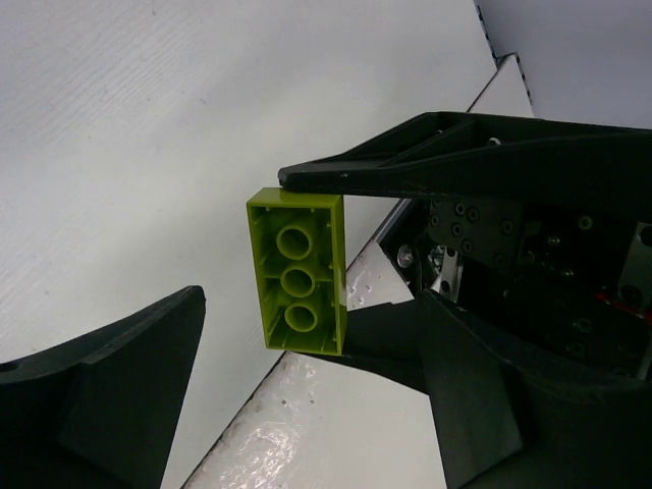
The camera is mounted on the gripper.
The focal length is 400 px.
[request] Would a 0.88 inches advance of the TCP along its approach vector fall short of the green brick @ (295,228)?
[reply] No
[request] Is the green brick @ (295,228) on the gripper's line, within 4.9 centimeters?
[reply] Yes
